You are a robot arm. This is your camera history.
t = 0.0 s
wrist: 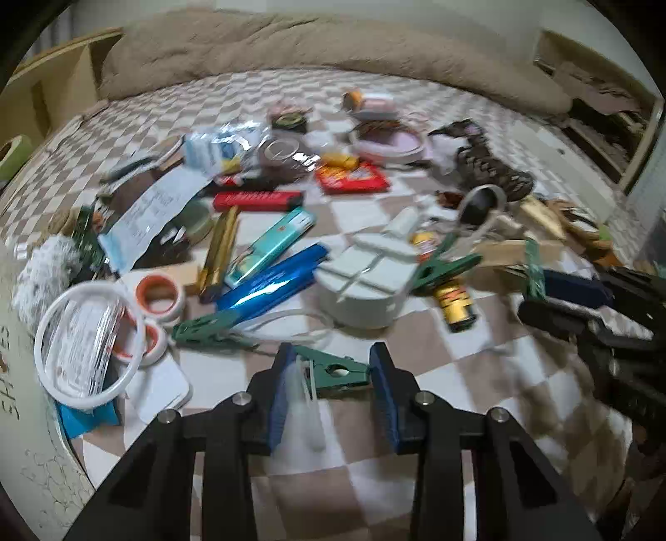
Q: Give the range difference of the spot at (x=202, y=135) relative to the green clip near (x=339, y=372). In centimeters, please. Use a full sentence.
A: How much farther the spot at (x=202, y=135) is than the green clip near (x=339, y=372) from the camera: 8.6 centimeters.
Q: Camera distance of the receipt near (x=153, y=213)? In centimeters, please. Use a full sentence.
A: The distance between the lens and the receipt near (x=153, y=213) is 15.0 centimeters.
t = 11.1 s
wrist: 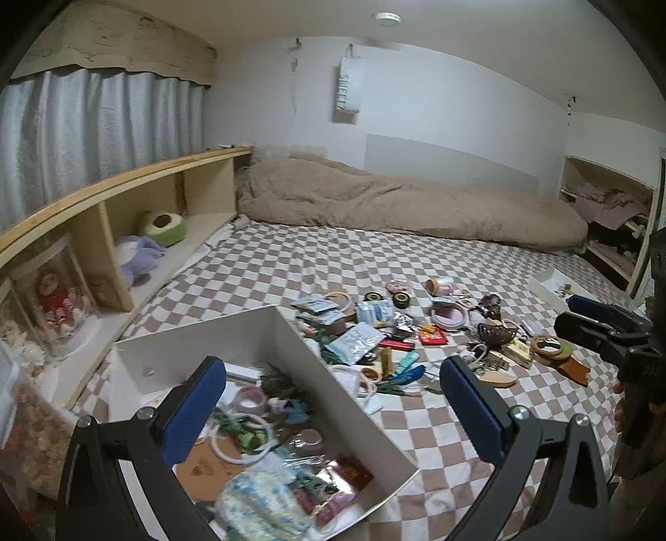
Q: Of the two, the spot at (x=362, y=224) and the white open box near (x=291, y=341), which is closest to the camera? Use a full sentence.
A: Of the two, the spot at (x=362, y=224) and the white open box near (x=291, y=341), the one nearest the camera is the white open box near (x=291, y=341).
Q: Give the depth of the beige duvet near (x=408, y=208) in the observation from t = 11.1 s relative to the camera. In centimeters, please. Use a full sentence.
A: The camera is separated from the beige duvet near (x=408, y=208) in the observation from t = 11.1 s by 104.4 centimeters.
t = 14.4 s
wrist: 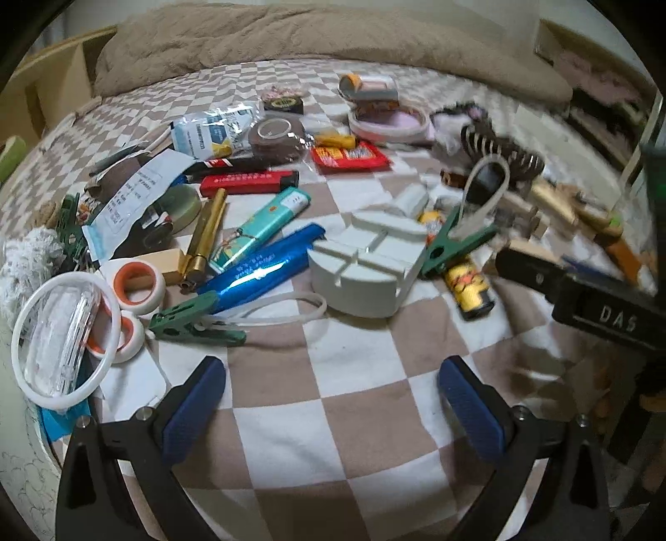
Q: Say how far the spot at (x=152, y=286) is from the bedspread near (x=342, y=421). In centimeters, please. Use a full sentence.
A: The direct distance between the spot at (x=152, y=286) and the bedspread near (x=342, y=421) works out to 12.3 centimeters.
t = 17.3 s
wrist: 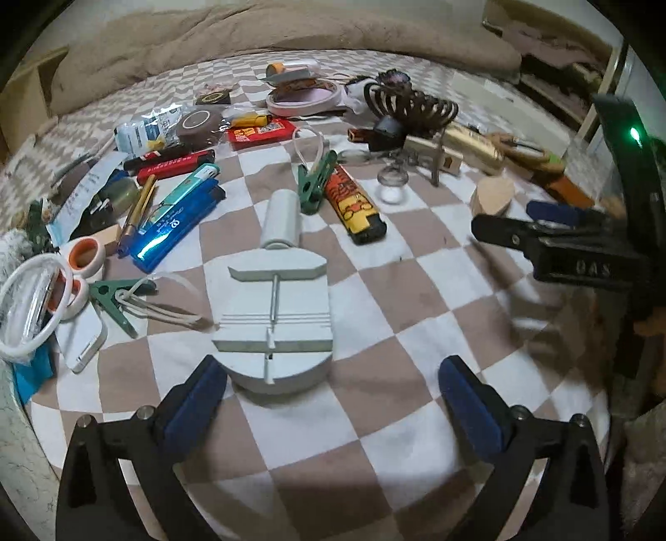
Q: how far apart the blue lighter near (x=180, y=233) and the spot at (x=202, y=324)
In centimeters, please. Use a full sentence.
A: Between the blue lighter near (x=180, y=233) and the spot at (x=202, y=324), the distance is 6.8 centimeters.
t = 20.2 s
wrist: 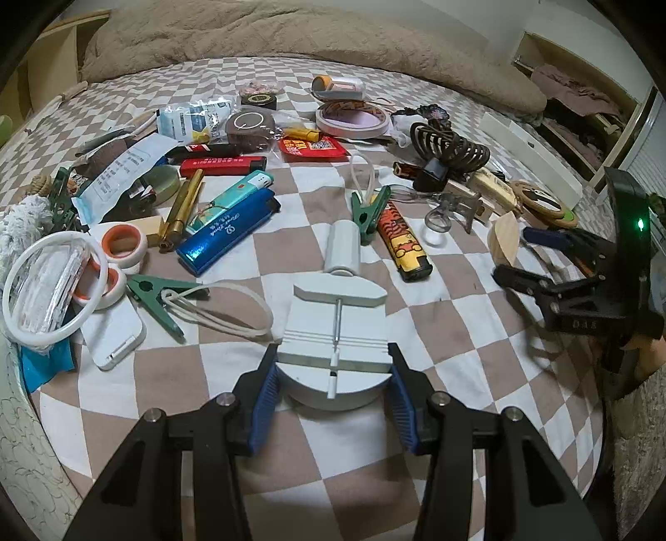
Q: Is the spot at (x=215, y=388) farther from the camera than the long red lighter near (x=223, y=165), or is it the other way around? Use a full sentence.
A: Between the spot at (x=215, y=388) and the long red lighter near (x=223, y=165), the more distant from the lens is the long red lighter near (x=223, y=165).
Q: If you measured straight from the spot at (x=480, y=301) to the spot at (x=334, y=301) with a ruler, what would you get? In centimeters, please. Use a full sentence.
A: Measured point to point, the spot at (x=480, y=301) and the spot at (x=334, y=301) are 11.5 centimeters apart.
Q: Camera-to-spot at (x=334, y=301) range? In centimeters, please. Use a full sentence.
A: The spot at (x=334, y=301) sits 11.9 centimeters from the camera.
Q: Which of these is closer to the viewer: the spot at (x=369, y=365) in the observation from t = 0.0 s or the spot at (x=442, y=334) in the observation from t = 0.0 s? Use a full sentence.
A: Of the spot at (x=369, y=365) in the observation from t = 0.0 s and the spot at (x=442, y=334) in the observation from t = 0.0 s, the one in front from the camera's view is the spot at (x=369, y=365) in the observation from t = 0.0 s.
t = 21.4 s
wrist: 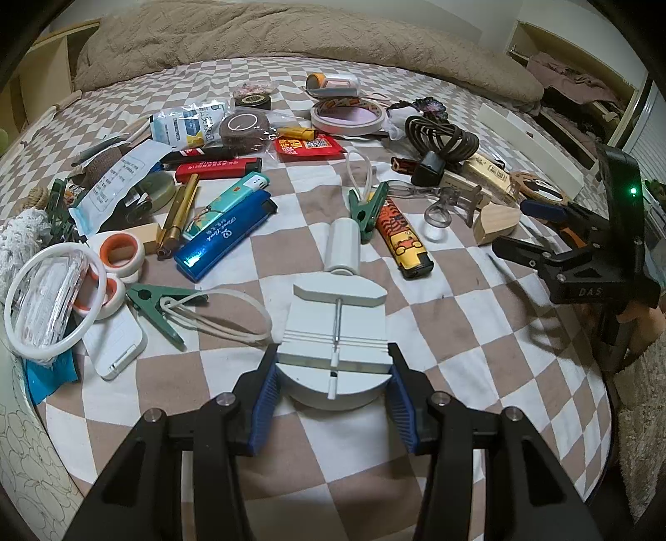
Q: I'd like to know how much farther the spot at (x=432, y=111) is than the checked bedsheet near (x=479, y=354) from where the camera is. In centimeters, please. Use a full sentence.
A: With the checked bedsheet near (x=479, y=354) set to zero depth, the spot at (x=432, y=111) sits at 16.2 centimeters.
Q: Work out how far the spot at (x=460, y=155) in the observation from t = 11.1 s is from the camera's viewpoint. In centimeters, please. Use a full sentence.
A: Along the camera's viewing axis, the spot at (x=460, y=155) in the observation from t = 11.1 s is 114.5 centimeters out.
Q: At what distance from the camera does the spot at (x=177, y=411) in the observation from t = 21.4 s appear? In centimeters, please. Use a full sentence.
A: In camera coordinates, the spot at (x=177, y=411) in the observation from t = 21.4 s has a depth of 9.5 centimeters.
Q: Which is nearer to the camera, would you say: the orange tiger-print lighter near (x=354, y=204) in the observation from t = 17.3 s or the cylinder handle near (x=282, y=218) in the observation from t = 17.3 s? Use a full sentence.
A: When the orange tiger-print lighter near (x=354, y=204) in the observation from t = 17.3 s and the cylinder handle near (x=282, y=218) in the observation from t = 17.3 s are compared by distance to the camera, the closer is the cylinder handle.
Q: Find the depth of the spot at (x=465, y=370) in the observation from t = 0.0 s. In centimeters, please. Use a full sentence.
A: Seen from the camera, the spot at (x=465, y=370) in the observation from t = 0.0 s lies at a depth of 13.3 centimeters.
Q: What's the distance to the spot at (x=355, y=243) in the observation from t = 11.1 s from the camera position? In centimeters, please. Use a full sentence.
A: The spot at (x=355, y=243) in the observation from t = 11.1 s has a depth from the camera of 92.7 centimeters.
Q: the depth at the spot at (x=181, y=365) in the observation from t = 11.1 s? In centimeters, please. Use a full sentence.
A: From where the picture was taken, the spot at (x=181, y=365) in the observation from t = 11.1 s is about 33.3 centimeters away.
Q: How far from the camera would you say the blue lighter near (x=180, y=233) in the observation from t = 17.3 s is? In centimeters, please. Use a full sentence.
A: The distance from the camera to the blue lighter near (x=180, y=233) in the observation from t = 17.3 s is 14.1 centimeters.
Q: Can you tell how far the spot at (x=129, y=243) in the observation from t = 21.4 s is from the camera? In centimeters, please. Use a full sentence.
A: Along the camera's viewing axis, the spot at (x=129, y=243) in the observation from t = 21.4 s is 12.5 centimeters out.
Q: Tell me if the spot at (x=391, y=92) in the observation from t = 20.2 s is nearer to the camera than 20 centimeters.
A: no
